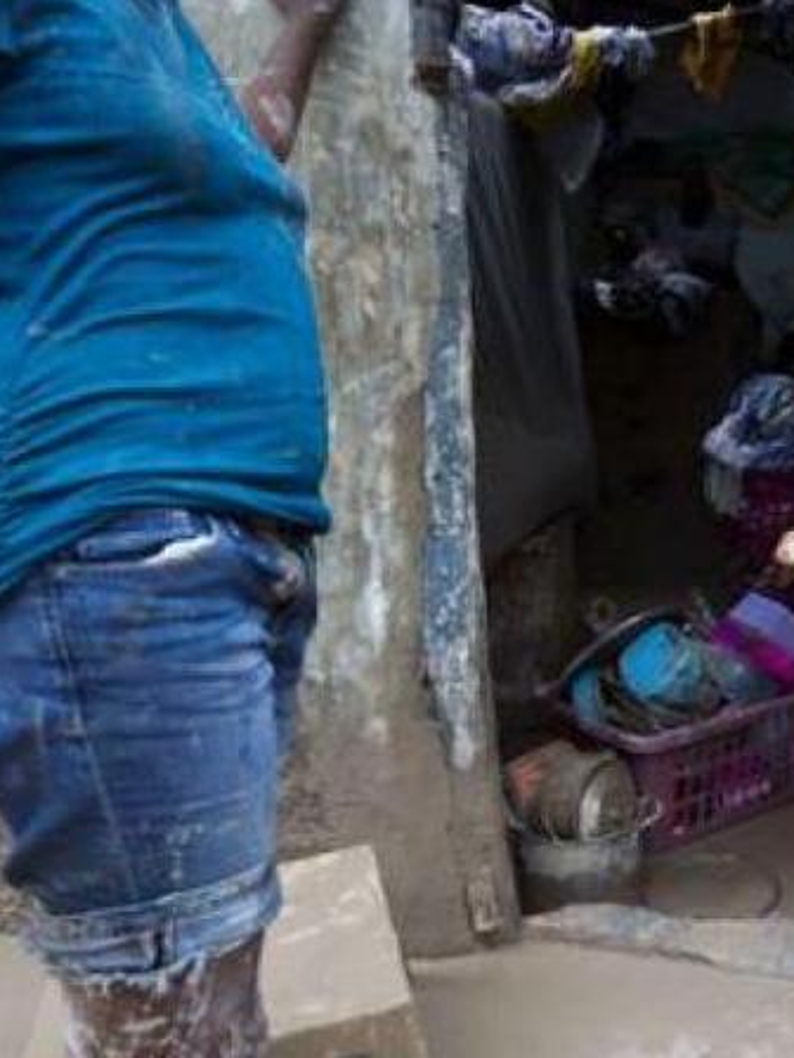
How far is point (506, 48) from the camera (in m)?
3.744
